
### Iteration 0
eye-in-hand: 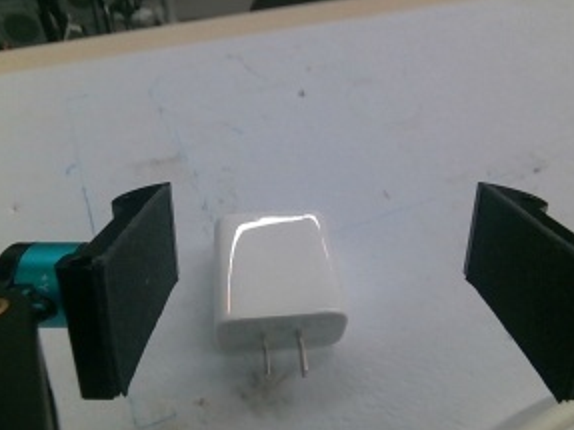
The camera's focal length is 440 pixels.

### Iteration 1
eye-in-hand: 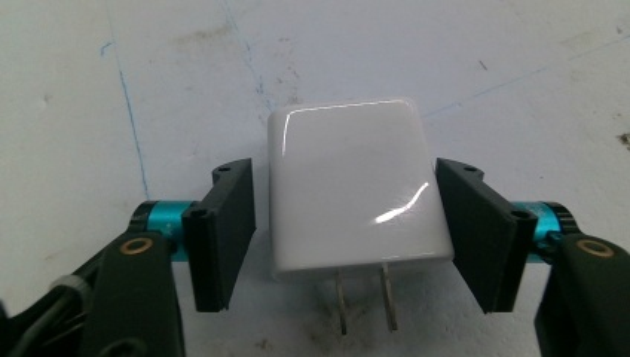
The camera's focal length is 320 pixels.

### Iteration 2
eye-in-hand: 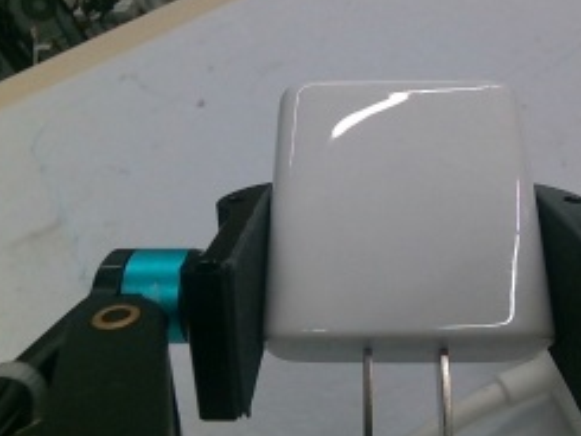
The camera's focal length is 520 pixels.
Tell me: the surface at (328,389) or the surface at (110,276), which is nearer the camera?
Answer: The surface at (110,276).
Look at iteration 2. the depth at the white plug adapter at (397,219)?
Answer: Approximately 9.5 cm.
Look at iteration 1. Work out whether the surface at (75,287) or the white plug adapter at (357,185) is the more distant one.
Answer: The white plug adapter at (357,185).
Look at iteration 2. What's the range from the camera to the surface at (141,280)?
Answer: Approximately 8.8 cm.
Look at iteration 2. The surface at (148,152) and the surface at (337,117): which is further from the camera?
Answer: The surface at (148,152).
